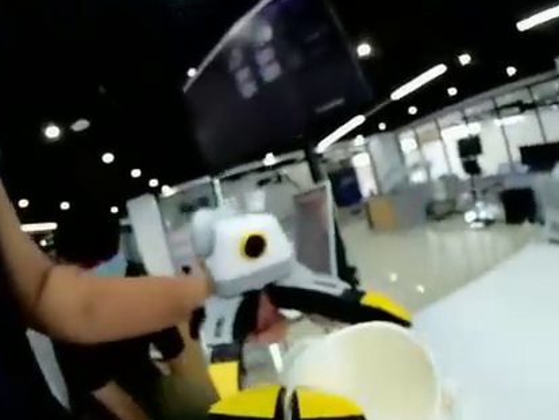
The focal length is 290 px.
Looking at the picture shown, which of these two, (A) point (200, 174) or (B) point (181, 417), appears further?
(A) point (200, 174)

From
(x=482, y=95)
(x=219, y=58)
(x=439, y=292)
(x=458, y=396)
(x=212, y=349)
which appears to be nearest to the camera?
(x=212, y=349)

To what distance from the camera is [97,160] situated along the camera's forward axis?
160.54 inches

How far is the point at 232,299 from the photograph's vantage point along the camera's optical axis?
0.255 meters

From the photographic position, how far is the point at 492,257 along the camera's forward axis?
2.704 metres

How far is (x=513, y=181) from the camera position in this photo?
3.837 m

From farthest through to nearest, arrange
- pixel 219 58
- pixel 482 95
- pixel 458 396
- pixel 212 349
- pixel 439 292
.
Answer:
pixel 482 95 → pixel 439 292 → pixel 219 58 → pixel 458 396 → pixel 212 349

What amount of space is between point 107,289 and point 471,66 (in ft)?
19.981

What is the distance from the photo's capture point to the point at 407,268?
332.6 centimetres

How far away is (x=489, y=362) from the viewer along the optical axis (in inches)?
14.94

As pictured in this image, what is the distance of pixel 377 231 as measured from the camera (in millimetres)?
5724

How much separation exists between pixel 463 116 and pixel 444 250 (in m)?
3.547

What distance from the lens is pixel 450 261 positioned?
306.7cm

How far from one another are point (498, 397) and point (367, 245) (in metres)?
4.835

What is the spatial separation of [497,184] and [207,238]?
601.3 cm

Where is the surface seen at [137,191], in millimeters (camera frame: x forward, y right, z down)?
(5944, -3225, -538)

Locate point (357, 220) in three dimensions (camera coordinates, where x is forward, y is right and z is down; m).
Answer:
(6.130, 1.706, 0.209)

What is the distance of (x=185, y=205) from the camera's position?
20.337ft

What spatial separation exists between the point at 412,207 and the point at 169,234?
515.9 cm

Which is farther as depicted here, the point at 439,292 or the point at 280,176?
the point at 280,176

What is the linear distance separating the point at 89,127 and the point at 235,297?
4.103 meters

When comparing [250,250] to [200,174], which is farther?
[200,174]

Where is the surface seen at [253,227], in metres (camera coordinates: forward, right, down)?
(0.253, -0.023, 0.015)
